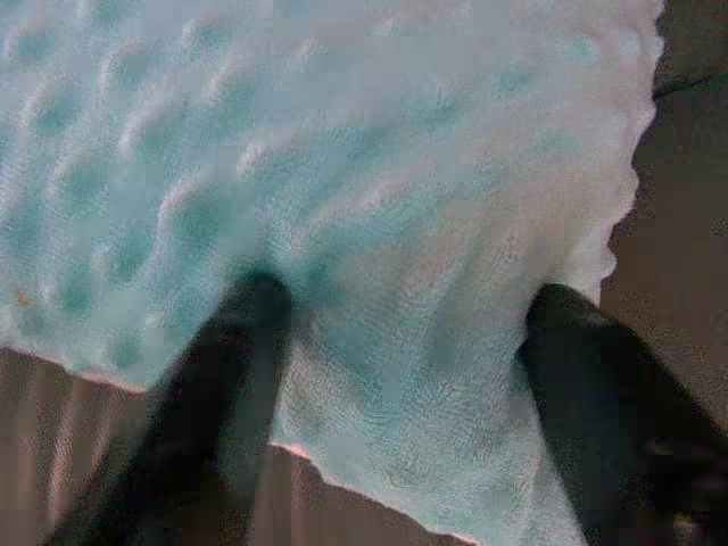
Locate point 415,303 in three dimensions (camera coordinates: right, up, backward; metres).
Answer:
(0.010, -0.006, -0.087)

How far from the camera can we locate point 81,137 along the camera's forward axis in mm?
106

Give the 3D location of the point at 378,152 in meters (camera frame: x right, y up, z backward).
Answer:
(0.003, 0.023, -0.090)

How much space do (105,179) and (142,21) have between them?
0.04m

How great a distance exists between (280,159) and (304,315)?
33 mm

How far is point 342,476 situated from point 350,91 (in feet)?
0.29

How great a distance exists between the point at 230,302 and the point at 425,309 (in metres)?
0.04

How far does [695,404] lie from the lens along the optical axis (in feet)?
0.21

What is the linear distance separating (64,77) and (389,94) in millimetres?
80

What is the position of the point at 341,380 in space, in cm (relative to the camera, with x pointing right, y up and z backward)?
(-0.5, -2.4, -9.8)

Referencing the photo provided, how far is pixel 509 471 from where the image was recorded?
0.10 meters

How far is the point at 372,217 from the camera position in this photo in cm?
8.7

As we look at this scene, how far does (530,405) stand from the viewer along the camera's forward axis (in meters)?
0.09

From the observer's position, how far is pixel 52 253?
11.2 centimetres

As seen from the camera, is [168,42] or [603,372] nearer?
[603,372]

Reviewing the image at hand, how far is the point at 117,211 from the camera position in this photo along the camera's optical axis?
0.11m

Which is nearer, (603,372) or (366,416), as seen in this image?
(603,372)

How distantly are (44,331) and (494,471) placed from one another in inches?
4.70

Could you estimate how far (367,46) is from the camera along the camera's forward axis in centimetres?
9.5

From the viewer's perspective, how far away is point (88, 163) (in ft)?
0.35

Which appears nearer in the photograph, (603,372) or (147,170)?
(603,372)
